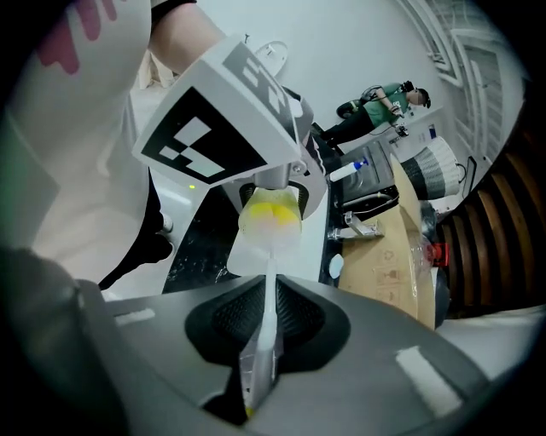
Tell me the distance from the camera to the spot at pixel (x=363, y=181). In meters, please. Approximately 0.749 m.
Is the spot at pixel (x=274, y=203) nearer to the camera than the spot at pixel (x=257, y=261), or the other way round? The spot at pixel (x=274, y=203).
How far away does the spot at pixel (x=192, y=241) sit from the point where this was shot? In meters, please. Approximately 0.205 m.
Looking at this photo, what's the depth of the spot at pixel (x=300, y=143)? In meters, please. Approximately 0.105 m.
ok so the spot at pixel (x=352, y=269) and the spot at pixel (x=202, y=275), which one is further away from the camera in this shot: The spot at pixel (x=352, y=269).
